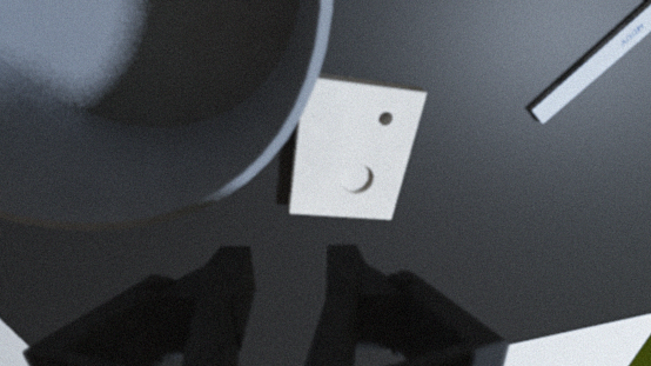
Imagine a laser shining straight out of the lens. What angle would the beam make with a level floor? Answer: 59°.
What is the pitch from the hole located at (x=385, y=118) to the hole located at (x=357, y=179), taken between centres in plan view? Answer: 3 cm.
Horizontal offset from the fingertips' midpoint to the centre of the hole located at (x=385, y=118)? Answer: 5 cm.
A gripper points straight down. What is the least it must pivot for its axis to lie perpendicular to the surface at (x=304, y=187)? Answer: 0°.
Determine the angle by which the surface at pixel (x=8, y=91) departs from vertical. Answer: 2°.
